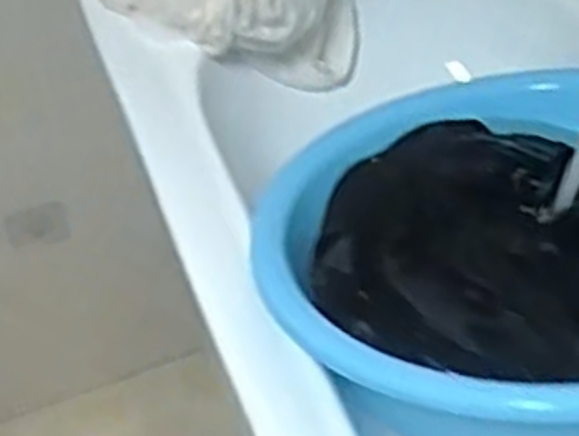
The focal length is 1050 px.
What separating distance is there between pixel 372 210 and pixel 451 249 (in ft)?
0.205

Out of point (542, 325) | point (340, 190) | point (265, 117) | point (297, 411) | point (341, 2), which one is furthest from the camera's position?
point (265, 117)

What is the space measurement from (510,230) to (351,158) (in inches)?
4.91

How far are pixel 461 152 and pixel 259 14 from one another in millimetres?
178

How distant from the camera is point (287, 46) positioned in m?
0.788

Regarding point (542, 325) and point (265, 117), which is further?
point (265, 117)

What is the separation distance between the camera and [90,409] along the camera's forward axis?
1.452 m

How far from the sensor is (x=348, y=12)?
857 millimetres

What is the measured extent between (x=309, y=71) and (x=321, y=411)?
1.099ft

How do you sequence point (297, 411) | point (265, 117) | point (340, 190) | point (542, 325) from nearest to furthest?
1. point (297, 411)
2. point (542, 325)
3. point (340, 190)
4. point (265, 117)

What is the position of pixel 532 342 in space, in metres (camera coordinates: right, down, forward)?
(0.148, 0.075, 0.644)

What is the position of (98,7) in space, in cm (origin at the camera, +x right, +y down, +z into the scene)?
(-14.2, -15.6, 77.1)

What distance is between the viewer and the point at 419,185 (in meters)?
0.702

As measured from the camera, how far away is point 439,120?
0.756 meters

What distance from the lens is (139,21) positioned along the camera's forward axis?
0.777m

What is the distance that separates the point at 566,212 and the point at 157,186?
0.904 ft

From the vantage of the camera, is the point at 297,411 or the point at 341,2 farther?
the point at 341,2

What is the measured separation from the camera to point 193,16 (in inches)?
29.36

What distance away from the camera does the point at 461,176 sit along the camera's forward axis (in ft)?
2.280

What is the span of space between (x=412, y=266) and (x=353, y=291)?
0.139ft

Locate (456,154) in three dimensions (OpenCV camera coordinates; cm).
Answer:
(11.4, -4.3, 71.5)

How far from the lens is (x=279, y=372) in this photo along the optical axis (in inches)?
23.44

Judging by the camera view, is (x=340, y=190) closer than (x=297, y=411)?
No
